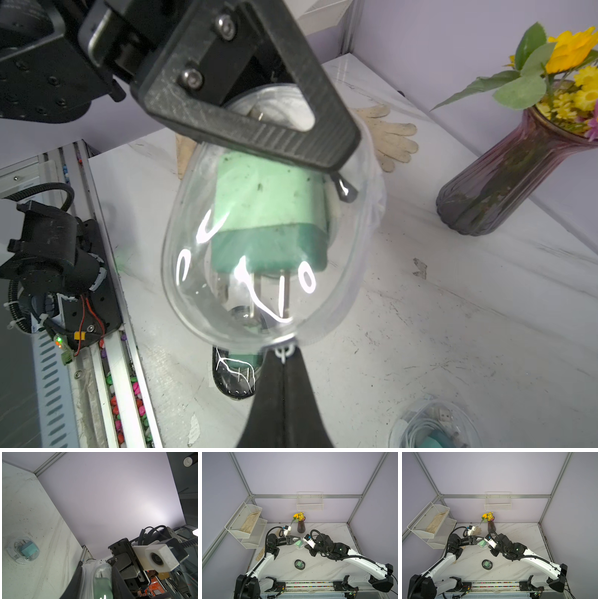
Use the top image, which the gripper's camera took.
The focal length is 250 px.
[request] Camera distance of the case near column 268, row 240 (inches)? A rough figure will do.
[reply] 3 in.
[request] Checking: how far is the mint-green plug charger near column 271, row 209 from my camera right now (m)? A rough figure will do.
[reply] Depth: 0.09 m.
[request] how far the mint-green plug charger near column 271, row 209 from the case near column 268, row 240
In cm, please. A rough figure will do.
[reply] Close to 1 cm.
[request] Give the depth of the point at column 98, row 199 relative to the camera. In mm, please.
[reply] Depth: 454 mm.
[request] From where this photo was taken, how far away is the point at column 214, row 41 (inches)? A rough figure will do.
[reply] Roughly 4 in.
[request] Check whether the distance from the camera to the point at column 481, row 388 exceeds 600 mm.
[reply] nope
